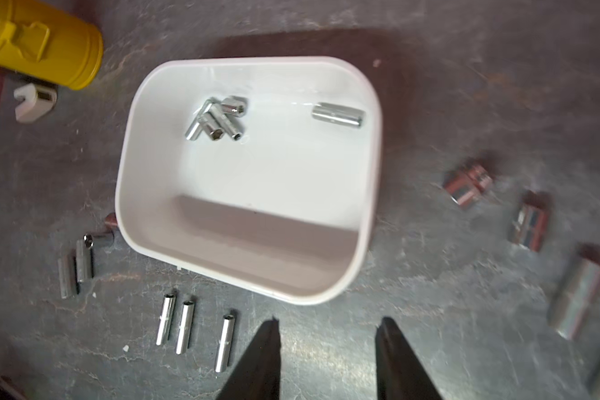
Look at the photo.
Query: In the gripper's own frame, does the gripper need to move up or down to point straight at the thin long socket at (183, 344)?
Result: down
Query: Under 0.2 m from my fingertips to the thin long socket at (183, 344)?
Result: no
